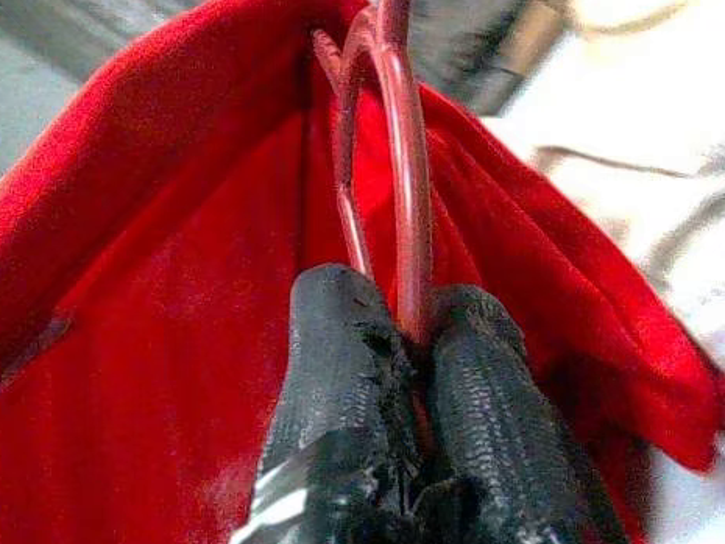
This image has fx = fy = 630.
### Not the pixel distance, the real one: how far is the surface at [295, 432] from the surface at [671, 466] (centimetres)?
25.0 cm.

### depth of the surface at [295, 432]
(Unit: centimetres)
6.1 cm.

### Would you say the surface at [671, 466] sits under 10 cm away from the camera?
No.

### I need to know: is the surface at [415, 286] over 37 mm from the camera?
Yes.

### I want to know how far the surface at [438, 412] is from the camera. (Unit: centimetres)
7.0 cm.

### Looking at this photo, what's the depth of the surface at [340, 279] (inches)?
3.3 in.

